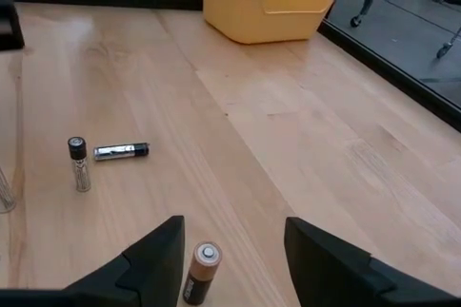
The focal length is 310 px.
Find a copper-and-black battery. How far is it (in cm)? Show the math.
Position in the image: (207, 253)
Opposite edges: (190, 269), (213, 277)
Apparent size = √((213 - 190)² + (277 - 269)²) = 24 px
Real size ≈ 1.2 cm
Depth = focal length · real size / apparent size = 310 · 1.2 / 24 = 15.5 cm
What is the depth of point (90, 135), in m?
0.264
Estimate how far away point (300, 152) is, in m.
0.301
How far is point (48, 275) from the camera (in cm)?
17.6
